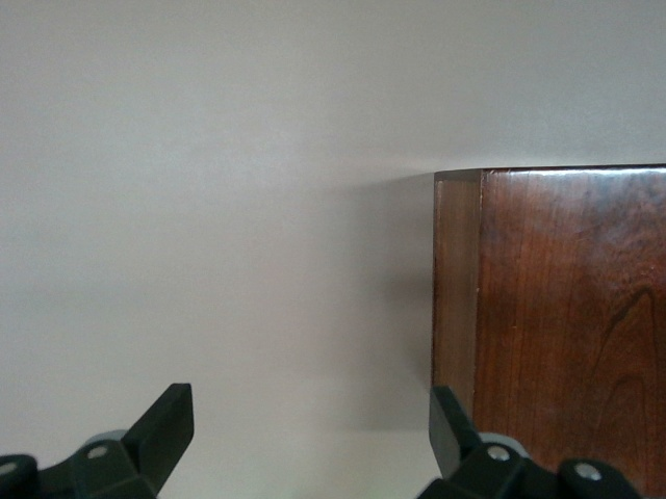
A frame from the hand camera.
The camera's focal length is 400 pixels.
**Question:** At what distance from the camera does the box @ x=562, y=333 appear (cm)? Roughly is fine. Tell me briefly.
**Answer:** The depth at the box @ x=562, y=333 is 39 cm.

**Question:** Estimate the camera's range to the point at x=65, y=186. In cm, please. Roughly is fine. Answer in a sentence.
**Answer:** The distance between the lens and the point at x=65, y=186 is 60 cm.

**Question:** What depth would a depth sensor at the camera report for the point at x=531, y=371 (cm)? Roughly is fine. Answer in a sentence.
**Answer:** Relative to the camera, the point at x=531, y=371 sits at a depth of 40 cm.

